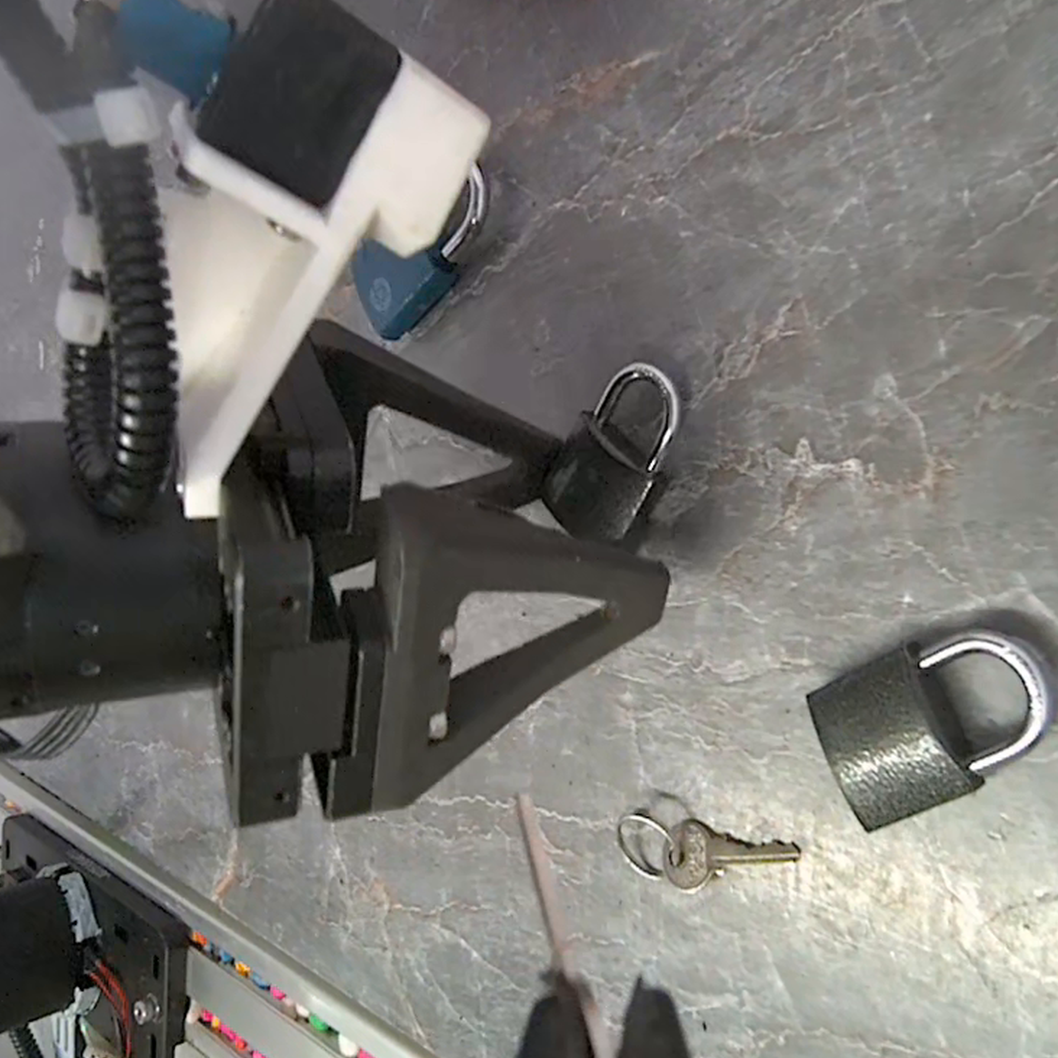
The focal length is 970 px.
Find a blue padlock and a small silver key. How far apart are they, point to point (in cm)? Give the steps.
Blue padlock: at (398, 284), depth ≈ 31.9 cm
Small silver key: at (707, 849), depth ≈ 25.6 cm
Difference in the image plane ≈ 17.9 cm
Depth difference = 31.9 - 25.6 = 6.3 cm
Total distance = √(difference in the image plane² + depth difference²) = √(17.9² + 6.3²) = 19.0 cm
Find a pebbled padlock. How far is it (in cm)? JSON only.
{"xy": [899, 759], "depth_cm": 21.1}
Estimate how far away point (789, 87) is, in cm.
24.2
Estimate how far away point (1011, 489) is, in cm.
20.8
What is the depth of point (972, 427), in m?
0.213
